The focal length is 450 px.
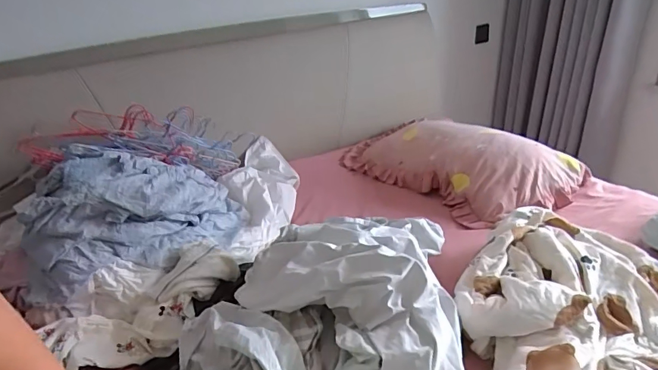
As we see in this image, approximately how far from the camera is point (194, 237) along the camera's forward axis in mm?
1143

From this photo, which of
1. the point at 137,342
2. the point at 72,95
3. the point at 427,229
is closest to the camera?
the point at 137,342

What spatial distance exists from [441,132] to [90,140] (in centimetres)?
106.5

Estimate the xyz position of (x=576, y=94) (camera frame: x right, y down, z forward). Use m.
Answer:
(1.177, -0.432, 2.137)

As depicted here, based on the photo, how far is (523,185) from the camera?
4.255ft

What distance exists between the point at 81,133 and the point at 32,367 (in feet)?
3.37

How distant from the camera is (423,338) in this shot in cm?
69.7

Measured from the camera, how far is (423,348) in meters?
0.68

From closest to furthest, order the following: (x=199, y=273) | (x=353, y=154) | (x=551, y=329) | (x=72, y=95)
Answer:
(x=551, y=329) < (x=199, y=273) < (x=72, y=95) < (x=353, y=154)

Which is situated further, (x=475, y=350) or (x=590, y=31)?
(x=590, y=31)

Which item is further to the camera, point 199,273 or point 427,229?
point 427,229

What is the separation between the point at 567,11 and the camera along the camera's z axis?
1946 millimetres

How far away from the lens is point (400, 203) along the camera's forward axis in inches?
58.34

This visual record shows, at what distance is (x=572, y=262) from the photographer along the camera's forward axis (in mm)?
926

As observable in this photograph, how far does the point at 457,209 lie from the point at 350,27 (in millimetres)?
902

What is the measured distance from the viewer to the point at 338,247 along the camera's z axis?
872 millimetres

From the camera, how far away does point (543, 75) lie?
2.18 meters

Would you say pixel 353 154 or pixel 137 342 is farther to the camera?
pixel 353 154

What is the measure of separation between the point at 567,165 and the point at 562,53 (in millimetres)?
990

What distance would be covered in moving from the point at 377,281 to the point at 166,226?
1.883 feet

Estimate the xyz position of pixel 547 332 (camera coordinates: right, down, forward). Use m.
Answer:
(0.395, 0.267, 0.812)

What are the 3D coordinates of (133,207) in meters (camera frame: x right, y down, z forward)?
(-0.451, 0.053, 1.036)

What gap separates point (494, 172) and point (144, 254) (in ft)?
3.17
